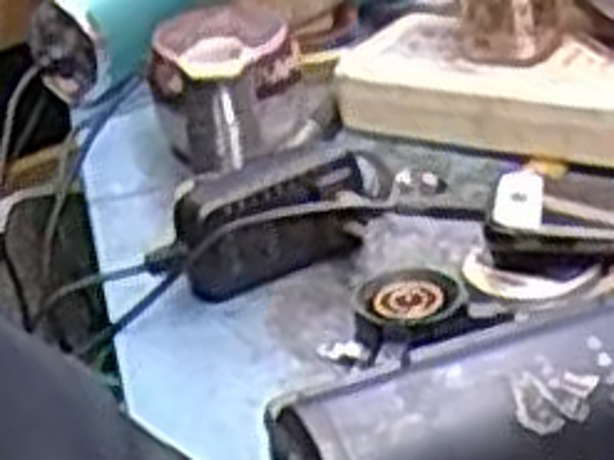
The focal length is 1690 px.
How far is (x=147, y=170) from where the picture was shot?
0.779 m

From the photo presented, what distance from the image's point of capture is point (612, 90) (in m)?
0.696

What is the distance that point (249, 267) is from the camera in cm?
63.5

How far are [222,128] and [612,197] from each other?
15.9 cm

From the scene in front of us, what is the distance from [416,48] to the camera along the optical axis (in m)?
0.742

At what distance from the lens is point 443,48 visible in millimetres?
734

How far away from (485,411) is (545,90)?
10.47 inches

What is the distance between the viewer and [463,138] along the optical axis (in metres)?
0.724

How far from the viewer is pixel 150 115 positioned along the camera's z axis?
777 mm

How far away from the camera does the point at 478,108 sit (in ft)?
2.343

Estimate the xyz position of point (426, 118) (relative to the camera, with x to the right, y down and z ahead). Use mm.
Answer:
(51, -48, 733)

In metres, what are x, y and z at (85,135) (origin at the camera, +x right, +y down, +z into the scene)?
(-0.101, -0.043, 0.799)

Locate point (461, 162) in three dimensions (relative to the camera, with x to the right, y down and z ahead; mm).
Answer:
(65, -29, 720)

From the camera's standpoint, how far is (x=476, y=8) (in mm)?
709

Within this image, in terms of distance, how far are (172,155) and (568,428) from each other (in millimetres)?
334
